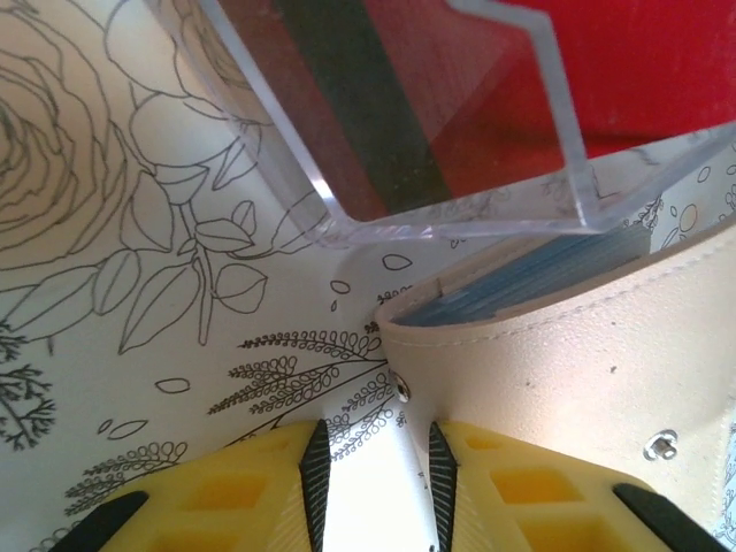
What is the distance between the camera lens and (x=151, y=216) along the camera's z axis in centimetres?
6.9

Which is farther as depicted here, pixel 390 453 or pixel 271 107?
pixel 390 453

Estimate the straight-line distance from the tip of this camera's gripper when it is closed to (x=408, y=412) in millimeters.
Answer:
9

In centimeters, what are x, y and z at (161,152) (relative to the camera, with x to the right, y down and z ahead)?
(-3.2, -1.9, 6.7)

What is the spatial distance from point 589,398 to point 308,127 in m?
0.075

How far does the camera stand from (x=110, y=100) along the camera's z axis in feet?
0.206

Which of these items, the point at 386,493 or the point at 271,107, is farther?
the point at 386,493

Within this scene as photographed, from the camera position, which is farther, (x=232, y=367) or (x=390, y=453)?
(x=390, y=453)

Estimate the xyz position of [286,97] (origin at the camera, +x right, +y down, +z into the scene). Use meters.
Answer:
(-0.014, -0.029, 0.073)

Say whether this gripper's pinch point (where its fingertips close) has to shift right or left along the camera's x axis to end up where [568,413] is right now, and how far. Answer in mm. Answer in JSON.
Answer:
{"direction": "right", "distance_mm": 38}

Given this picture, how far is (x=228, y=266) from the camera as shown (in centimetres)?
7.7

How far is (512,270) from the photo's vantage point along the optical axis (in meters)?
0.102

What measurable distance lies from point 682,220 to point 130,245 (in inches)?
5.98

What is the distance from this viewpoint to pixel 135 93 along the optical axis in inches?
2.51

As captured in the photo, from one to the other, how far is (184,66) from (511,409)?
82mm

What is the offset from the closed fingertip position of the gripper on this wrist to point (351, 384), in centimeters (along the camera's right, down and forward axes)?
(-0.6, -1.1, 0.2)

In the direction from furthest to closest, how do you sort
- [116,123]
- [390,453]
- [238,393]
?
[390,453] → [238,393] → [116,123]

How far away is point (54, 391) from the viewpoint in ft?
0.227

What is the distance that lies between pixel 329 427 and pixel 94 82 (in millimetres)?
75

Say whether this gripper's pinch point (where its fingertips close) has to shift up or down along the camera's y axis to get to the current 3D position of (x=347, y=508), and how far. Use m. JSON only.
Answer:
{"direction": "down", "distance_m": 0.020}

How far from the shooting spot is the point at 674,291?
0.083 m

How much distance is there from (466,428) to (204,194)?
2.43 inches

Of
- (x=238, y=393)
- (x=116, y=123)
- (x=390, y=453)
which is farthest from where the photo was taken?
(x=390, y=453)

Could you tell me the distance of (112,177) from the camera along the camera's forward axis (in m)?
0.065

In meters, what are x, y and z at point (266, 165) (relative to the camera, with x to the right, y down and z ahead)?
(-0.018, -0.019, 0.075)

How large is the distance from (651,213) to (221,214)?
0.396 feet

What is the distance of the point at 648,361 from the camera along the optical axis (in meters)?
0.089
